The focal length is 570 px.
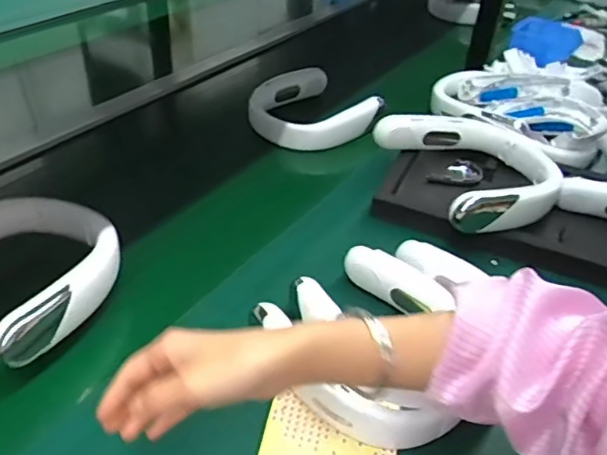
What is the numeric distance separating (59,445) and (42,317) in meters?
0.117

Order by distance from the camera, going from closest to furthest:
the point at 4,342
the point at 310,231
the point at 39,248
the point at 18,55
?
the point at 4,342, the point at 39,248, the point at 310,231, the point at 18,55

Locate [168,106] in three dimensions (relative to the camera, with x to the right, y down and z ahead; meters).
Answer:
(-0.442, -0.396, 1.878)

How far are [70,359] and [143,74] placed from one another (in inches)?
78.80

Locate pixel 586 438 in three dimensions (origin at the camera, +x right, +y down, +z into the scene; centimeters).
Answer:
(18.4, 13.7, 37.3)

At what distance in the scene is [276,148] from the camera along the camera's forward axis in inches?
37.49

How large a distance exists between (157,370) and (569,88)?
0.918m

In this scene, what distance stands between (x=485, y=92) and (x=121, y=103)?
46.04 inches

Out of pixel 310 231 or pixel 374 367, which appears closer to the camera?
pixel 374 367

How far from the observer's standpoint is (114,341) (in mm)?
625

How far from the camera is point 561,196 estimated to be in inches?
31.97

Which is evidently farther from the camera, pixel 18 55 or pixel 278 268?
pixel 18 55

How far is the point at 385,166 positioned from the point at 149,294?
41.0 cm

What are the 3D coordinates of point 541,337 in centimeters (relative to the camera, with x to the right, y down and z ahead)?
(15.9, 7.3, 38.2)

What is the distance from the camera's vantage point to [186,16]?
2218mm

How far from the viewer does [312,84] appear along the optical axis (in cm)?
104.7

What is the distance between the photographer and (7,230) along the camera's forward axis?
65.0 centimetres

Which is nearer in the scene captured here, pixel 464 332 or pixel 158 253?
pixel 464 332

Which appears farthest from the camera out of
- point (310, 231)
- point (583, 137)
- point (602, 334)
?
point (583, 137)

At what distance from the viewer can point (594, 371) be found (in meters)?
0.346

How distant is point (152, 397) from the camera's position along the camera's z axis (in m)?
0.372

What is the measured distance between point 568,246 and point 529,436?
38.3 cm

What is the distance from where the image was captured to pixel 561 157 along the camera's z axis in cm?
95.9
